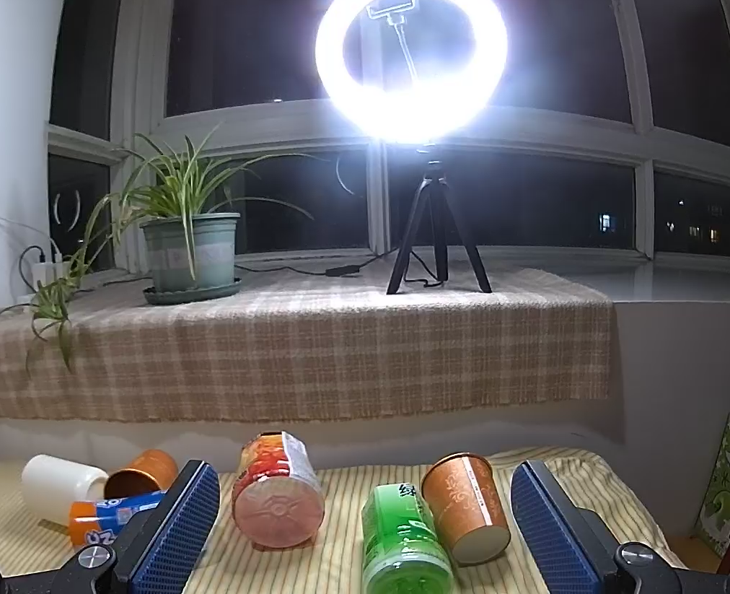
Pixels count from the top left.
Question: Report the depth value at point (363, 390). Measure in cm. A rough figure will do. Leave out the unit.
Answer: 49

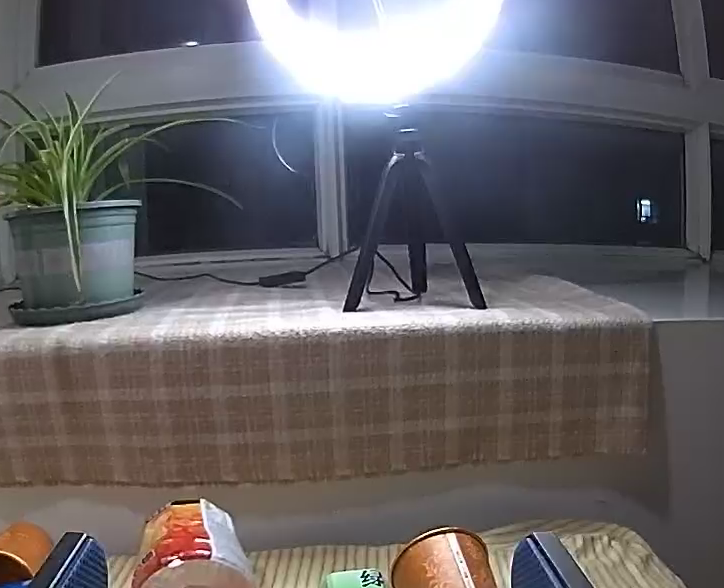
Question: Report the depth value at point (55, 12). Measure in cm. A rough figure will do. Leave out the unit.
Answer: 110

